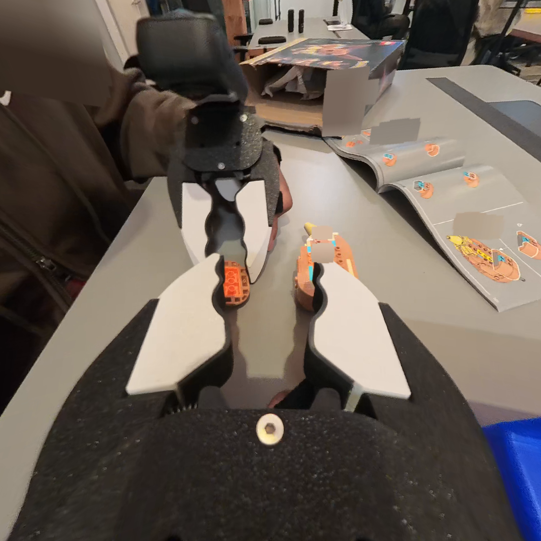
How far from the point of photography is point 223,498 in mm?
41

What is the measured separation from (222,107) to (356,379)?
220mm

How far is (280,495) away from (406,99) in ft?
2.224

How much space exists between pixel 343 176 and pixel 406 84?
45.2 cm

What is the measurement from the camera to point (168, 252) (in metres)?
0.254

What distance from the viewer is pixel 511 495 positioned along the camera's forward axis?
97mm

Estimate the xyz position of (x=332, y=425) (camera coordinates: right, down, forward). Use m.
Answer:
(0.014, 0.035, 0.051)

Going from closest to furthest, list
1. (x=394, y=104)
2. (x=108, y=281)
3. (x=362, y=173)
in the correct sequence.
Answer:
(x=108, y=281), (x=362, y=173), (x=394, y=104)

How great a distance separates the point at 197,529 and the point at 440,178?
0.344 meters

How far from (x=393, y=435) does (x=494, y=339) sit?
0.196 m

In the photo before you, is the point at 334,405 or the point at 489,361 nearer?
the point at 334,405

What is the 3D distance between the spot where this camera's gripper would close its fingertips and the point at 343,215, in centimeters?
16.8

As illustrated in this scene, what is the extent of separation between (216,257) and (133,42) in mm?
3903

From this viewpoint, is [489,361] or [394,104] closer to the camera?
[489,361]

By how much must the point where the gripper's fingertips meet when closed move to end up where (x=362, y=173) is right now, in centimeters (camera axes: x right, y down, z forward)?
(13.4, -13.3, 18.5)

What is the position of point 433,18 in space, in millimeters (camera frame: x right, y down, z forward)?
(1092, -1688, 1518)

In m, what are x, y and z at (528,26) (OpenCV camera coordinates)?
(1.794, -1.700, 1.578)

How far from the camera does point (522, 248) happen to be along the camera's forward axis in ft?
0.737

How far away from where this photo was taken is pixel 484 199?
0.822ft

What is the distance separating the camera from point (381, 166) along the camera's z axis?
0.289 meters

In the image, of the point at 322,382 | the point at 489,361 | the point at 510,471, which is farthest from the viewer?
the point at 489,361

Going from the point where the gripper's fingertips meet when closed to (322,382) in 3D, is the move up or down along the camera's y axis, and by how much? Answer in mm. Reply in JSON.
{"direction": "down", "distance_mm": 44}

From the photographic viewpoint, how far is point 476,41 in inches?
61.56

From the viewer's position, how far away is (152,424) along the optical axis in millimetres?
54

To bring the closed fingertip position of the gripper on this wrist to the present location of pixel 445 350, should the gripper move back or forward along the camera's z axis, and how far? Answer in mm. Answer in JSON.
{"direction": "forward", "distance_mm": 30}

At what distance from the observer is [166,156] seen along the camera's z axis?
1.124 feet

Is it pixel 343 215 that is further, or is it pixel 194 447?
pixel 343 215
